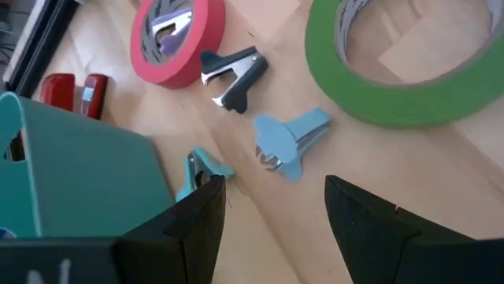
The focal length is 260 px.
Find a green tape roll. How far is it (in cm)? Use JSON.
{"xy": [429, 102], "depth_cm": 13.0}
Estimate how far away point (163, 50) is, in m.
0.260
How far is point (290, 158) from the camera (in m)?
0.151
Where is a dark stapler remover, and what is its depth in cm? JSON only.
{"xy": [246, 62], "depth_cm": 21.0}
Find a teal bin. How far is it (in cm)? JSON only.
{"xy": [84, 189], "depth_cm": 18.2}
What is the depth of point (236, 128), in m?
0.226
